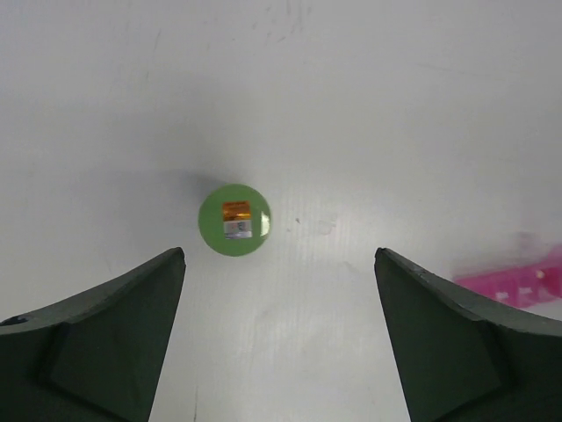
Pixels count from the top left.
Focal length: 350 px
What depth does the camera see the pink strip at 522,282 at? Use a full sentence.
Seen from the camera, the pink strip at 522,282 lies at a depth of 36.6 cm.
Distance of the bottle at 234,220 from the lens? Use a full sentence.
Seen from the camera, the bottle at 234,220 lies at a depth of 22.9 cm.
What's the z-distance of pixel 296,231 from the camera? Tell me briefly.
The image puts pixel 296,231 at a depth of 34.7 cm.
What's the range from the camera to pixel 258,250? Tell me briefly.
The depth of pixel 258,250 is 34.2 cm.
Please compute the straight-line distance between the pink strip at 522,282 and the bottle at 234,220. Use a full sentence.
As the crow flies, the pink strip at 522,282 to the bottle at 234,220 is 32.8 cm.
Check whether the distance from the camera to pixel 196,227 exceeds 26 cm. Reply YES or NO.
YES
